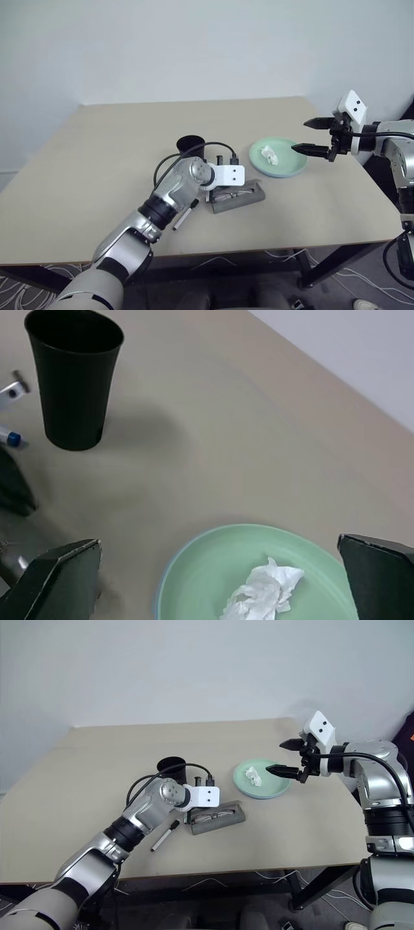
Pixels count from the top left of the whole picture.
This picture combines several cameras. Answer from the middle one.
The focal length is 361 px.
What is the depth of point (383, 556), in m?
0.082
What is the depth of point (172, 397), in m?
0.467
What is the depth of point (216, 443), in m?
0.429
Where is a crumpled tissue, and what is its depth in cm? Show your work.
Position in the image: (261, 601)
Endpoints: (241, 585), (275, 613)
Size in the image = √((275 − 241)² + (613 − 585)²) = 44 px
True size ≈ 3.5 cm
Depth = focal length × true size / size in the image = 361 × 3.5 / 44 = 28.7 cm
